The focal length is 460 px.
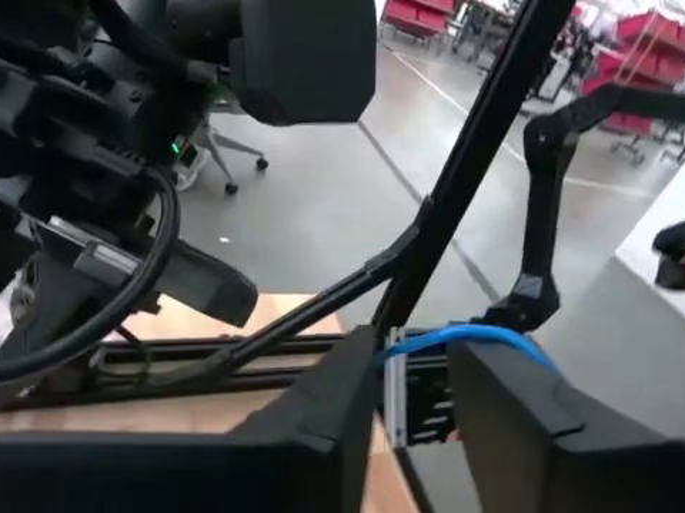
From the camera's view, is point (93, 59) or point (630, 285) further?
point (630, 285)

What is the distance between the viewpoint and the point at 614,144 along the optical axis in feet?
18.23

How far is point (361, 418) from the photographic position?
0.08 m

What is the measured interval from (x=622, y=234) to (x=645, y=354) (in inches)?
64.97

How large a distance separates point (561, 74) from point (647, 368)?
4.38 metres

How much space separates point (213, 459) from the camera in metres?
0.04

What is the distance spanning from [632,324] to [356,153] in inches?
80.85

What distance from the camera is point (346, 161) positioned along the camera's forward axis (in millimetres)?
3094

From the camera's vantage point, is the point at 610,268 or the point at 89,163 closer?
the point at 89,163

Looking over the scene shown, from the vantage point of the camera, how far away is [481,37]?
6029 mm

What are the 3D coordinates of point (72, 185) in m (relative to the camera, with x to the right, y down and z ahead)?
(-0.104, -0.027, 0.183)

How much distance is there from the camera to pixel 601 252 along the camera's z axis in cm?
326.0

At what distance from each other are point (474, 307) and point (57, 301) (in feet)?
7.21

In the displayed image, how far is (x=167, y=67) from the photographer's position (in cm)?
19.2

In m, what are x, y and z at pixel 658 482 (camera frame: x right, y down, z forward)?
(0.027, 0.019, 0.037)

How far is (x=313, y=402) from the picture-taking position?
0.07 meters

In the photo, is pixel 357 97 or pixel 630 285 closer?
pixel 357 97
